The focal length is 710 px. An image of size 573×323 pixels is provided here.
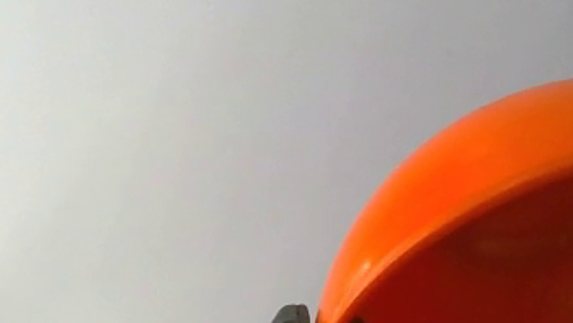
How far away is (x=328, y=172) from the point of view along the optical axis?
670 millimetres

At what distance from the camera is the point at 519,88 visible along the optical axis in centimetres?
62.7

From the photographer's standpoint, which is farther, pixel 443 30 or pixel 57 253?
pixel 57 253

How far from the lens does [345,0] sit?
2.194ft

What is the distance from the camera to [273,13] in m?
0.684

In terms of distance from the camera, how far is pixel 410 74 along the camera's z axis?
0.652 metres

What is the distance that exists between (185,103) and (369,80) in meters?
0.181

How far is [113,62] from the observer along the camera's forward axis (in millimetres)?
724

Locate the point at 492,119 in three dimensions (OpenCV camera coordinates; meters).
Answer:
(0.035, -0.007, 0.121)

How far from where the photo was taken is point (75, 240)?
73.7 cm

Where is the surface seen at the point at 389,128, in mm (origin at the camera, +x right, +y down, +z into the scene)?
(96, -30, 656)

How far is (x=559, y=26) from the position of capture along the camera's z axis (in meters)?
0.617

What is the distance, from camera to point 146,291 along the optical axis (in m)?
0.714

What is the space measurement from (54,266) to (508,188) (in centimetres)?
70.4

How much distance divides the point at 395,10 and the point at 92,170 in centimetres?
33.8

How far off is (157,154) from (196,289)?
13.9 cm

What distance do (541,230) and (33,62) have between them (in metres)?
0.670

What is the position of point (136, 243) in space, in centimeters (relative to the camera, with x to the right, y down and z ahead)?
(-14.9, 8.4, 71.7)

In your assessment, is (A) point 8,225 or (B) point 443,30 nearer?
(B) point 443,30

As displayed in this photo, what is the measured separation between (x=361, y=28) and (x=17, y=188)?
0.391 m
